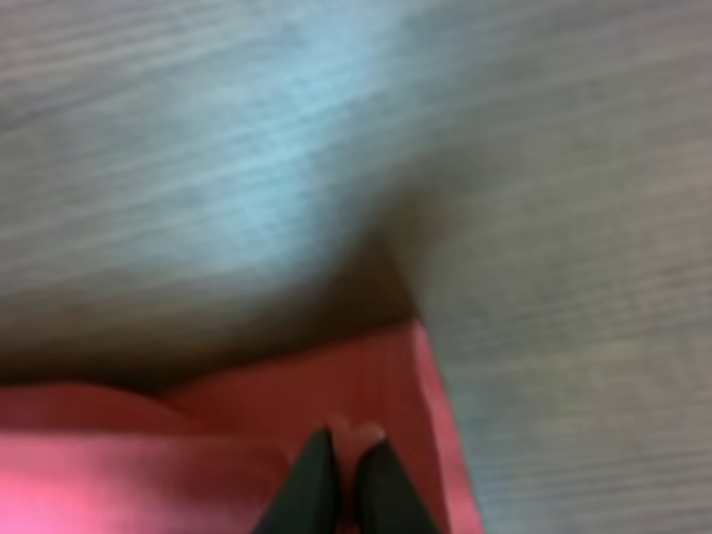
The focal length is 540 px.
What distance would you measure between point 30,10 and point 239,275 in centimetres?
10.6

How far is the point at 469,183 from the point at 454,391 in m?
0.072

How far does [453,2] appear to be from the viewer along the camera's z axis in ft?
0.533

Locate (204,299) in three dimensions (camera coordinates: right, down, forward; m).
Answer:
(-0.052, 0.011, 0.182)

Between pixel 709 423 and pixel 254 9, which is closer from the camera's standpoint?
pixel 254 9

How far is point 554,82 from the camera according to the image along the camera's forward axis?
0.547 feet

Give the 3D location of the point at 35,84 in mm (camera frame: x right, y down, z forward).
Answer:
(-103, -59, 168)

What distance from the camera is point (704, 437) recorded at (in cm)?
19.0

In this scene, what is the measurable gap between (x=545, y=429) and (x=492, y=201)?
84 millimetres

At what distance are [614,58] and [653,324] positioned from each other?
3.48 inches

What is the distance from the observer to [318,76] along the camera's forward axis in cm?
16.7

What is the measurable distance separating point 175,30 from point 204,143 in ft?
0.117

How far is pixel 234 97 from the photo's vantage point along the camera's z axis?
0.168m

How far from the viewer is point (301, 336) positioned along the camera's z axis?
18.4cm

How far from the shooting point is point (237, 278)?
18.0 cm

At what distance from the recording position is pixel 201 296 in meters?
0.182

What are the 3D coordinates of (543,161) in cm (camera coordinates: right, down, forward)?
(6.0, -3.4, 17.2)

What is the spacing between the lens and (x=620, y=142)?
0.170 metres

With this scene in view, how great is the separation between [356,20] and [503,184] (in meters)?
0.069

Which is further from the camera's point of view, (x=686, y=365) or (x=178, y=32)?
(x=686, y=365)
